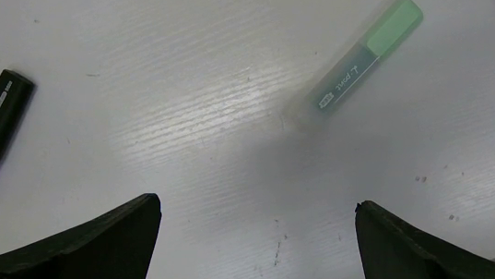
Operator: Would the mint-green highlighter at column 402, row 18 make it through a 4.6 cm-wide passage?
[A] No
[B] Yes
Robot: B
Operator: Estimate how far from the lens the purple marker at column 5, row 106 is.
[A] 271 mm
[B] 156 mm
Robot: A
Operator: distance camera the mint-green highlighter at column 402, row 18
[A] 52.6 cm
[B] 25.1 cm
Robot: B
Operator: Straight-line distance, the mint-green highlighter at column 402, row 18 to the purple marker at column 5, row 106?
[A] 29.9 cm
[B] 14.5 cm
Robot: A
